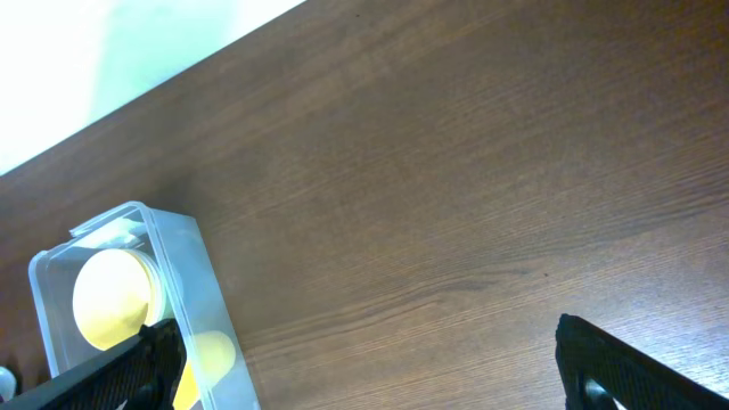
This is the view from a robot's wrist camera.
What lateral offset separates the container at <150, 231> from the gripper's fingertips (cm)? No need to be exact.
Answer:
24 centimeters to the left.
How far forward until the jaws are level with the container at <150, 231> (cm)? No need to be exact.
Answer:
28 centimeters.
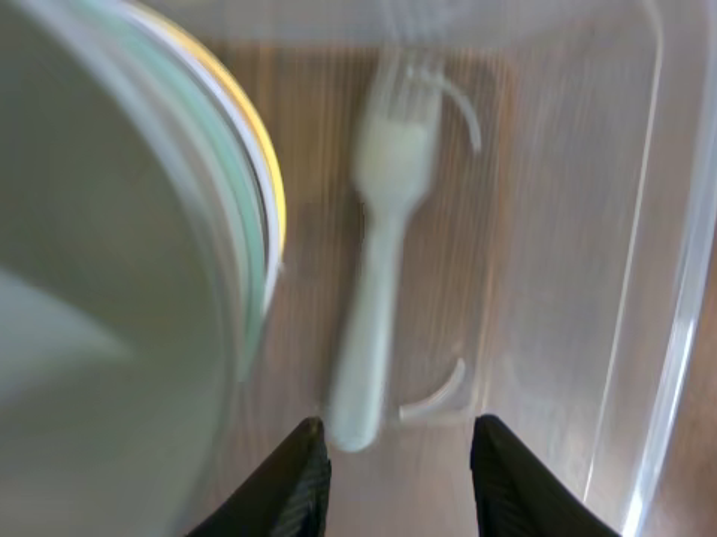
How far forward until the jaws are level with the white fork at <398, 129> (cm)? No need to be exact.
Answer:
11 centimeters.
